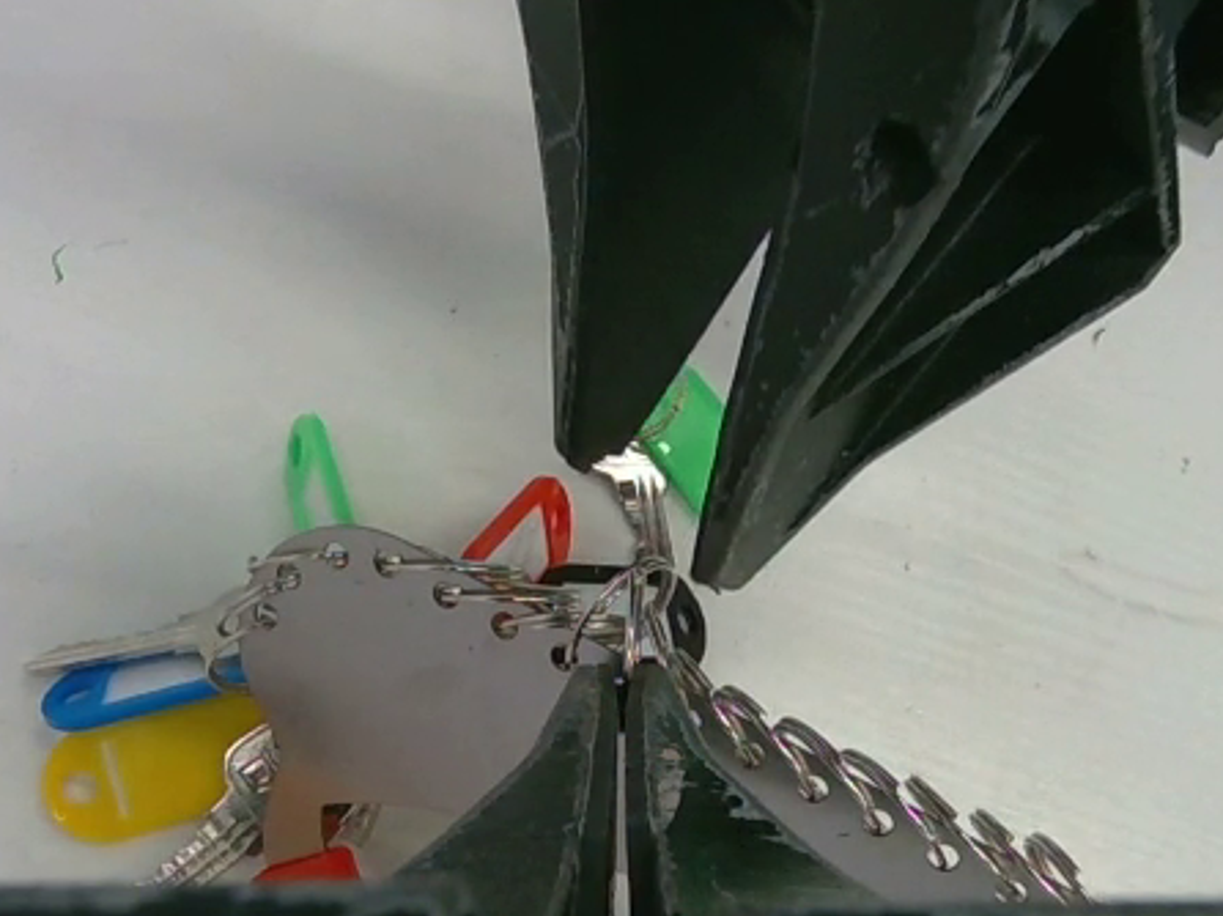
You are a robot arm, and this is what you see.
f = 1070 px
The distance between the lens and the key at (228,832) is 19.4 cm.
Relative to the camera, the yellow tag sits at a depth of 19.6 cm.
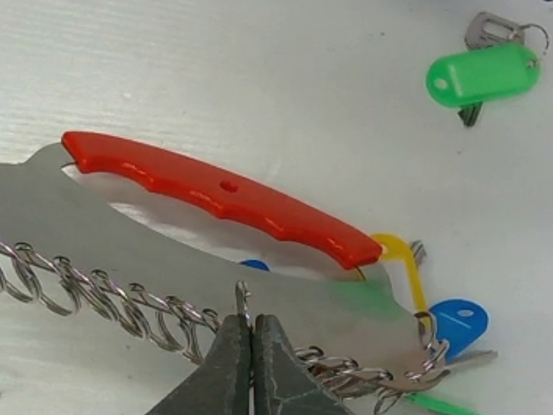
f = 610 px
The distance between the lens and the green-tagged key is 24.7 cm.
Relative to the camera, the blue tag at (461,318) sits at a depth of 22.9 cm.
